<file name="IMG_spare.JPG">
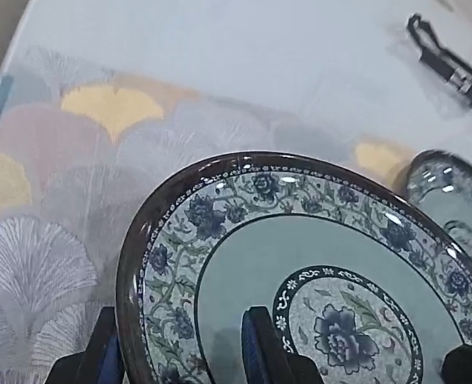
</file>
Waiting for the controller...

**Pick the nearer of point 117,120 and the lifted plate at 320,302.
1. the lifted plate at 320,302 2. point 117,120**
1

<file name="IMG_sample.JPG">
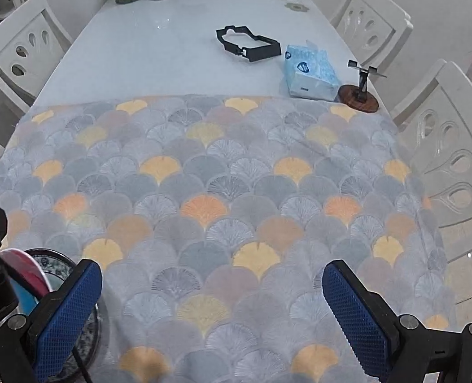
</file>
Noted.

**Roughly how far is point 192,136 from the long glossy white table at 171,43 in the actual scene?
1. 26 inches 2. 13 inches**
2

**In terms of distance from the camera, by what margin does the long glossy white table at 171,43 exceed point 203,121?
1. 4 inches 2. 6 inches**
2

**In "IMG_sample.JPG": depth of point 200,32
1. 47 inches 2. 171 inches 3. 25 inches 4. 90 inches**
3

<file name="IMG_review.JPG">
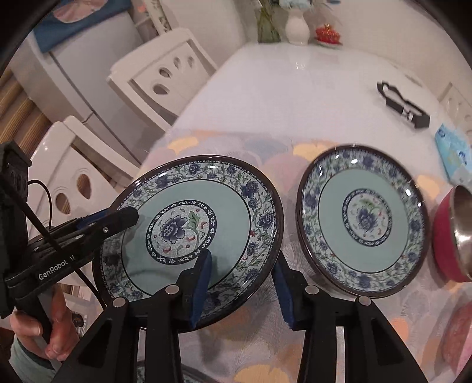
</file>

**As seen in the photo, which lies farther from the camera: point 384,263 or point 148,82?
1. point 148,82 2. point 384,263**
1

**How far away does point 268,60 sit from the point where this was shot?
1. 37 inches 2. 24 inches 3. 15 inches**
3

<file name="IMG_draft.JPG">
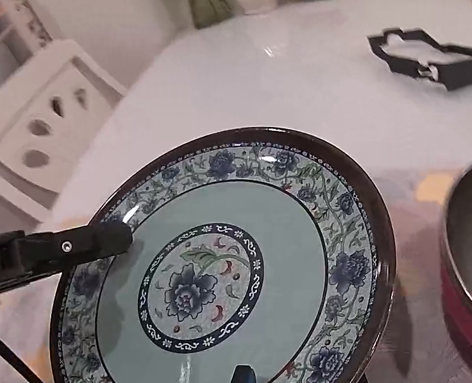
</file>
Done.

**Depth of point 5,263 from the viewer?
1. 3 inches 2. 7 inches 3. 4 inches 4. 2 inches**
3

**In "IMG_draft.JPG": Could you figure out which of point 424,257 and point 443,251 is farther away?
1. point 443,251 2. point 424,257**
2

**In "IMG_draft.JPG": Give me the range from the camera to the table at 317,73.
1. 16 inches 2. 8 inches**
1

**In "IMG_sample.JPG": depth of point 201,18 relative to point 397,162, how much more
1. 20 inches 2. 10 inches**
2

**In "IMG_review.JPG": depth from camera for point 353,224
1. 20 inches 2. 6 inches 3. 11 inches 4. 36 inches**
2

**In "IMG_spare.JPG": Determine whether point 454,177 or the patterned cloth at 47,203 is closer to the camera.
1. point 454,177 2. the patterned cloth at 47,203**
2

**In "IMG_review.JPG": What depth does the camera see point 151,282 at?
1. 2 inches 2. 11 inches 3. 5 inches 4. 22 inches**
3

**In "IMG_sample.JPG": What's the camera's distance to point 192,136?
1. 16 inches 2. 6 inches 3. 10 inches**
1

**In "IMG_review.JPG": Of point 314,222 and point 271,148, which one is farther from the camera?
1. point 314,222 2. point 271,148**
2

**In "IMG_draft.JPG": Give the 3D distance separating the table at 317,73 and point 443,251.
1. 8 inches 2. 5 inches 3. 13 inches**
3

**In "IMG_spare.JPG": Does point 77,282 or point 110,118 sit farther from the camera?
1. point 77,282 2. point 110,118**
2

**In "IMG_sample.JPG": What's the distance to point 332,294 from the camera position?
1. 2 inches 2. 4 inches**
2

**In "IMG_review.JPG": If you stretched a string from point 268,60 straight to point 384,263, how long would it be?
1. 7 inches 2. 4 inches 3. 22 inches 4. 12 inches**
3

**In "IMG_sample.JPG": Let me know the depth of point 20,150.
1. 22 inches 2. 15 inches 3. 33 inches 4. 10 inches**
2

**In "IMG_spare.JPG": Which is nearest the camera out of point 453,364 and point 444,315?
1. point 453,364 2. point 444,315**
1

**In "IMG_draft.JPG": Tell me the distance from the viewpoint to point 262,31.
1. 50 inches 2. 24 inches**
2

